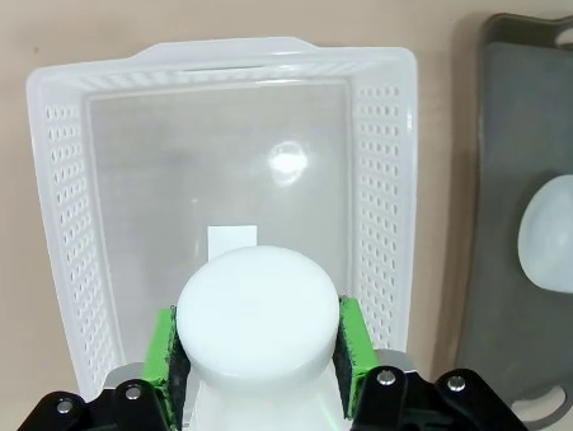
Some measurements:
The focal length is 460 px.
- Length of the straight line joining the spot at column 559, row 15 and the spot at column 226, row 294 (centimetres)? Leave out the unit.
= 38.7
- Tell me the distance from the viewpoint to the spot at column 64, row 294. (Unit: centimetres) Leave out the unit.
= 23.9
- Which of these two is further from the camera: the spot at column 447, row 27, the spot at column 300, row 375?
= spot at column 447, row 27
- Tell me if the spot at column 226, row 294 is beyond 8 centimetres from the camera.
= yes
- depth from camera for the spot at column 507, row 295
(Unit: centimetres) Leave out the unit.
= 39.0
- distance camera the spot at column 275, row 384
(Unit: centimetres) Leave out the unit.
= 12.8
- What's the z-distance of the spot at column 559, row 15 from the camera (centimetres)? Leave out the unit.
= 33.6
